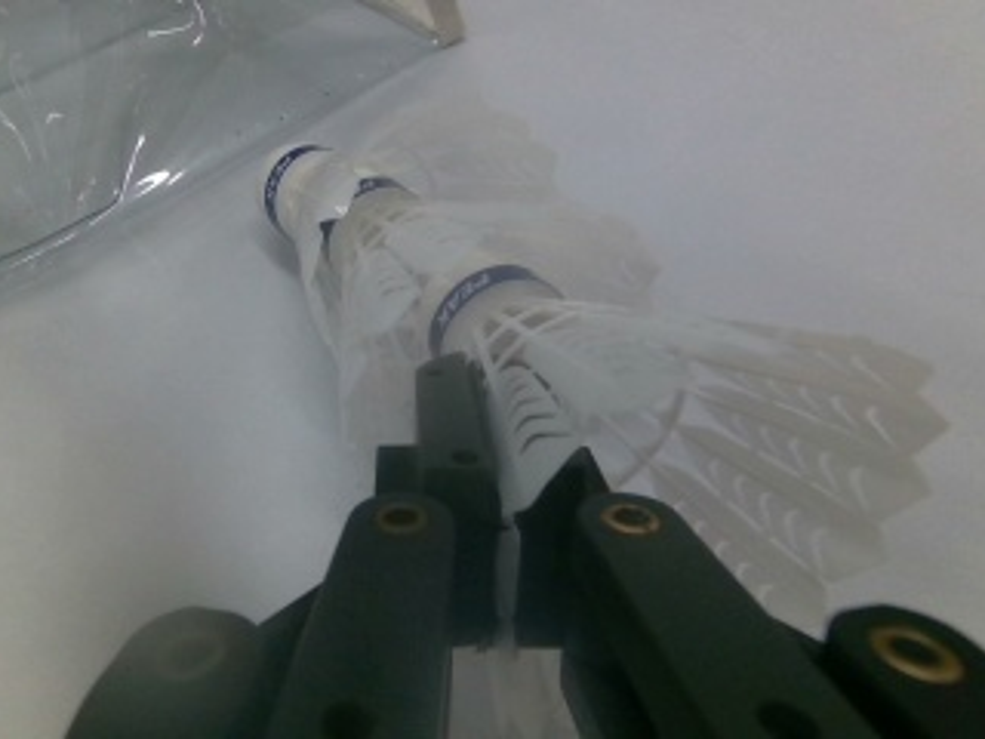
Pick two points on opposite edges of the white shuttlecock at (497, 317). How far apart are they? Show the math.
Physical size ~ 15.5 cm
Opposite edges: (266, 180), (883, 546)
Apparent size = sqrt((883 - 266)**2 + (546 - 180)**2) = 717 px
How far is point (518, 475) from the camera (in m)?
0.083
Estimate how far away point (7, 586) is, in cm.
13.8
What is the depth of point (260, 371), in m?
0.164
